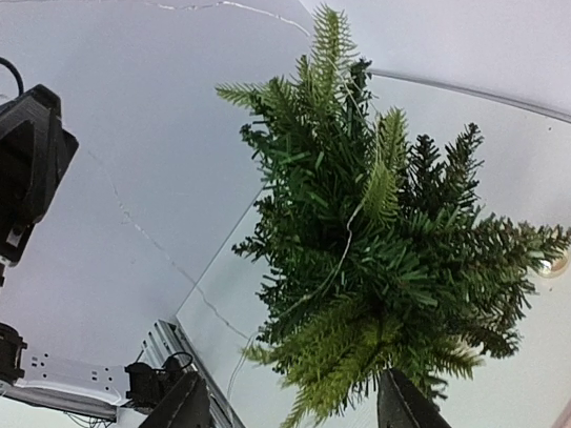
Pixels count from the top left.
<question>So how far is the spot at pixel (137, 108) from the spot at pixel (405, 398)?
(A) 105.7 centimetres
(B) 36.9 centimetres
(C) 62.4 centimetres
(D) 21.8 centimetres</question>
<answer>C</answer>
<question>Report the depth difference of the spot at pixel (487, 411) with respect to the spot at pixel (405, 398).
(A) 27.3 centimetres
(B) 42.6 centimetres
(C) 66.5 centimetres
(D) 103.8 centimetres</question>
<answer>A</answer>
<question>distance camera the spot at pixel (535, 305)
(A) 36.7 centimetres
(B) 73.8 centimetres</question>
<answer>A</answer>
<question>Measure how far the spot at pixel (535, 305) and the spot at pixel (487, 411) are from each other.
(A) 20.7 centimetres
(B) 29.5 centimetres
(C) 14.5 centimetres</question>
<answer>C</answer>
